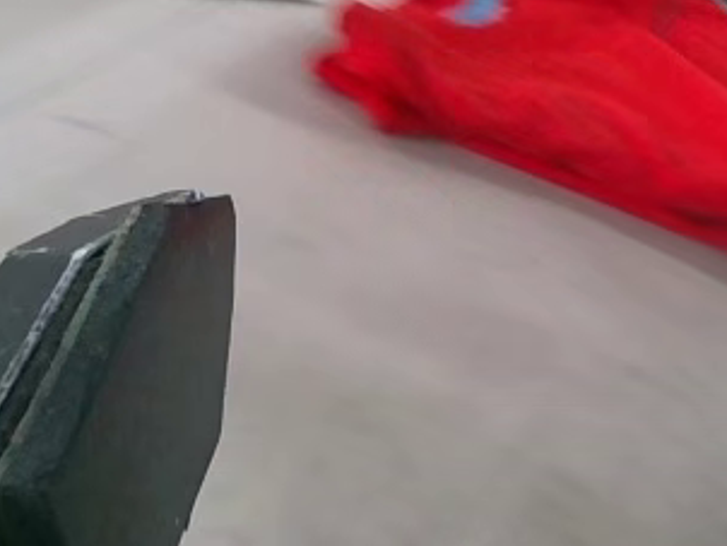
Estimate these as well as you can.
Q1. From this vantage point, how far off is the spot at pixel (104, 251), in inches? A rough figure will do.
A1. Its depth is about 3 inches.

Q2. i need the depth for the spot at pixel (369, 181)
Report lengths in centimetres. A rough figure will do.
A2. That's 30 centimetres.

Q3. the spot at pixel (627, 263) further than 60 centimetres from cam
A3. no

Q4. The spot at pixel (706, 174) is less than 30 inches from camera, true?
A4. yes

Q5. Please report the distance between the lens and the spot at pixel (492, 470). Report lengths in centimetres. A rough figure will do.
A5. The spot at pixel (492, 470) sits about 22 centimetres away.

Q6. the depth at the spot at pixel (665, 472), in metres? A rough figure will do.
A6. 0.23 metres.

